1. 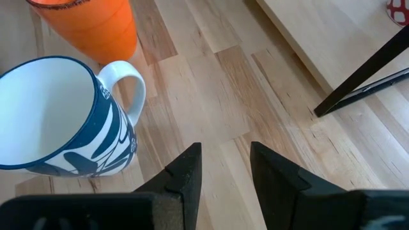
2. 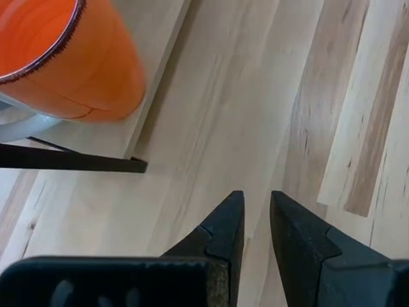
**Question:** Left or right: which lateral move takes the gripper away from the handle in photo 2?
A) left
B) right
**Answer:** B

